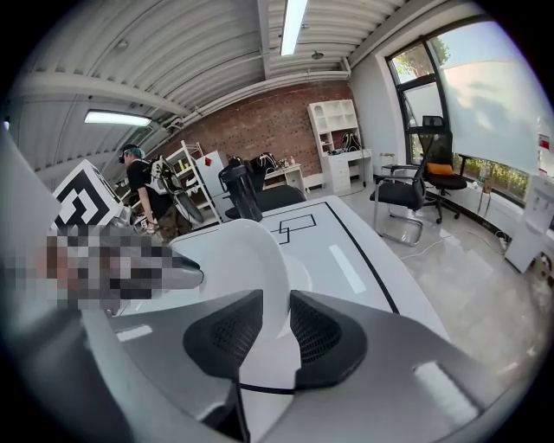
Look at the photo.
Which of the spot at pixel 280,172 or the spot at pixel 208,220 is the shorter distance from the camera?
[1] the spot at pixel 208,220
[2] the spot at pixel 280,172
2
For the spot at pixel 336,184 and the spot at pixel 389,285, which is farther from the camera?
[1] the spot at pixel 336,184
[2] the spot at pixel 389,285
1
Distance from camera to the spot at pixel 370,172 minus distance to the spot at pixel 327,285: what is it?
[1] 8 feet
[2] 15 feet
1
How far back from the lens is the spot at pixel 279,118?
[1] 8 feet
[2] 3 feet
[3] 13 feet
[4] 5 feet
1
